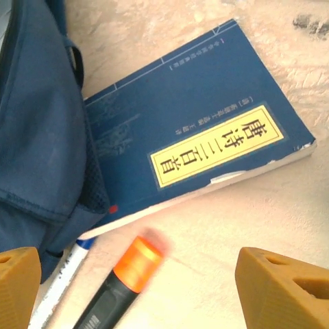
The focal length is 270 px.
How far are the gripper fingertips from the orange cap near (125, 281)?
A: 11.9cm B: 6.2cm
A: 11.9cm
How far are the gripper fingertips from the white pen near (59, 284)?
A: 6.3cm B: 25.5cm C: 10.1cm D: 16.0cm
D: 16.0cm
